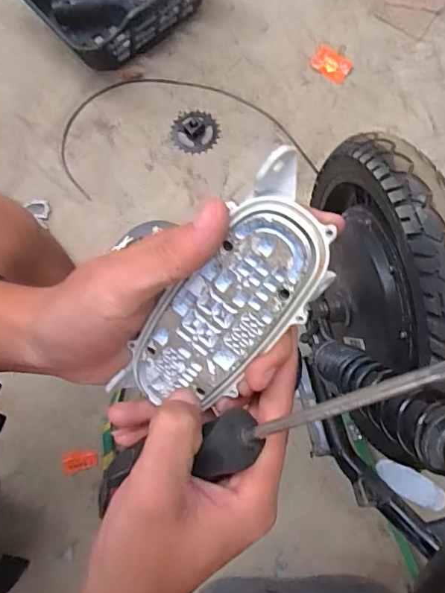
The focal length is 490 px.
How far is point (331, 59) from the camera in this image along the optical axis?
0.911 m

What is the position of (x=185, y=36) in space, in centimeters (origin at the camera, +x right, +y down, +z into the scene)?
(-6.4, -49.8, 93.8)

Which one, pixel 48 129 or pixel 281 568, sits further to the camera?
pixel 48 129

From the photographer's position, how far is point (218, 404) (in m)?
0.243

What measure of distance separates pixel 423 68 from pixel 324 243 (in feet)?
2.941

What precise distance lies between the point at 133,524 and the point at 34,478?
24.38 inches

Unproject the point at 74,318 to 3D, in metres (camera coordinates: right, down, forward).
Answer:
(-0.061, 0.009, 0.208)

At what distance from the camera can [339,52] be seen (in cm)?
92.4

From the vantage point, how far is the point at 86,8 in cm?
91.0

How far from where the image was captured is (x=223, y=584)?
0.692 meters

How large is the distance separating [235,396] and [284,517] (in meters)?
0.556

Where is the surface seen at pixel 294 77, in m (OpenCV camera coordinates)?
(0.141, -0.417, 0.914)

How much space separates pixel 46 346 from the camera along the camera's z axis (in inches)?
8.69

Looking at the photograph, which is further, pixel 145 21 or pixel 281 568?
pixel 145 21

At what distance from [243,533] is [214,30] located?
953 mm

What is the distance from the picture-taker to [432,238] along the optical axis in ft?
1.327

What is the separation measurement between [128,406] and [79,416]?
55.5 centimetres

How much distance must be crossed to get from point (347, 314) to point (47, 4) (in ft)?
2.611

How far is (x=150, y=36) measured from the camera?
0.899 metres

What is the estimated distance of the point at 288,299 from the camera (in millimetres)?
199
